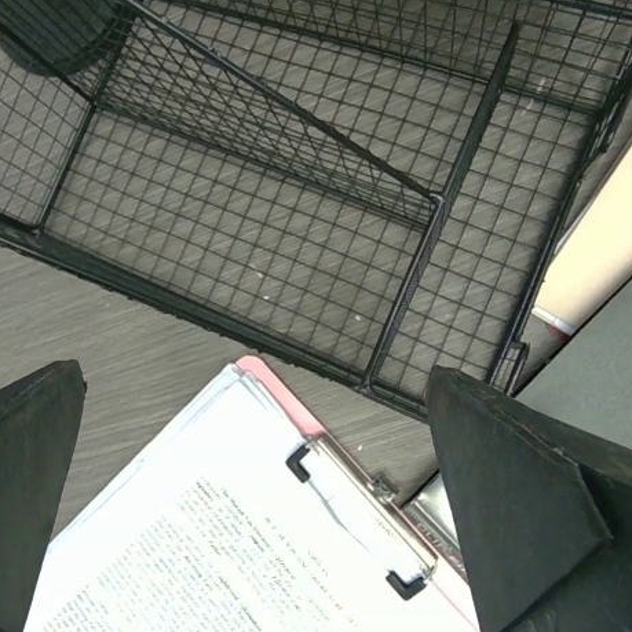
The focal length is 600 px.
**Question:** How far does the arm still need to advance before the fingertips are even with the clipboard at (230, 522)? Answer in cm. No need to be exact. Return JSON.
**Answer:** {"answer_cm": 4}

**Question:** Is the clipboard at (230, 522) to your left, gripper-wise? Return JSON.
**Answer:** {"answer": true}

